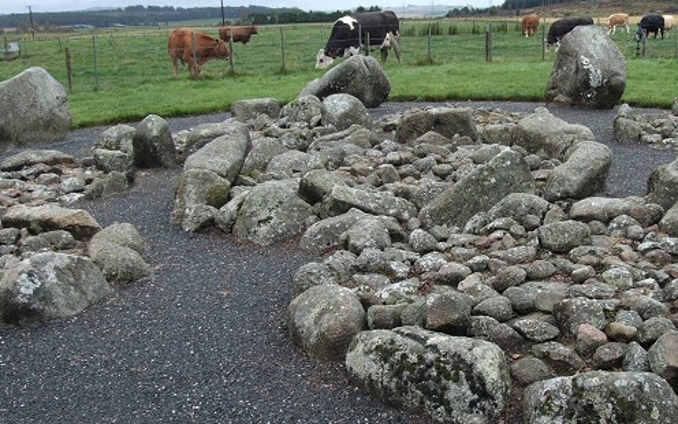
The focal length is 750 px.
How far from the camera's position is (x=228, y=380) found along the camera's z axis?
20.8 ft

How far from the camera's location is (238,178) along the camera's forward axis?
38.7 ft

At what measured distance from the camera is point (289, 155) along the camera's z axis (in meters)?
12.5

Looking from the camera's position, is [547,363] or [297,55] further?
[297,55]

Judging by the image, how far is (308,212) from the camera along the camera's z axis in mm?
9846

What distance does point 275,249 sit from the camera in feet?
30.4

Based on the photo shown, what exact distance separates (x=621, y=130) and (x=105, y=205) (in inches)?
365

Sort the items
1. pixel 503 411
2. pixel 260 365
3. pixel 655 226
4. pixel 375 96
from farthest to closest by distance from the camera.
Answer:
pixel 375 96, pixel 655 226, pixel 260 365, pixel 503 411

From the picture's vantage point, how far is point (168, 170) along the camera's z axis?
13.7 metres

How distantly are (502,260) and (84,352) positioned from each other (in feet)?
13.4

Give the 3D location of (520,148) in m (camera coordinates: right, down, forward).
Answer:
(2.96, -1.04, 12.04)

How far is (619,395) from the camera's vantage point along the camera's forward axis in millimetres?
4994

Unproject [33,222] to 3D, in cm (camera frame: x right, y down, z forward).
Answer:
(-383, 12, 989)

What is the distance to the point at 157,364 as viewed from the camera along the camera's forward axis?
264 inches

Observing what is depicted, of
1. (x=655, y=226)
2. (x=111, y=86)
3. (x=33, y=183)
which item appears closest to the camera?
(x=655, y=226)

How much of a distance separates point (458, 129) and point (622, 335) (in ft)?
26.9

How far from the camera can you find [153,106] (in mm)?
21001

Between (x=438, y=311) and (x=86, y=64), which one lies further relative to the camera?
(x=86, y=64)

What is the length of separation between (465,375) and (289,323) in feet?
6.87

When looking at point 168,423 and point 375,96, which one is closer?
point 168,423

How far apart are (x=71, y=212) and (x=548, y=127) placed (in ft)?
24.3

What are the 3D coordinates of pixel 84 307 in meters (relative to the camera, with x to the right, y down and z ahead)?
(-2.54, 0.95, 7.84)

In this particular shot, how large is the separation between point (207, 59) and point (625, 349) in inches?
978
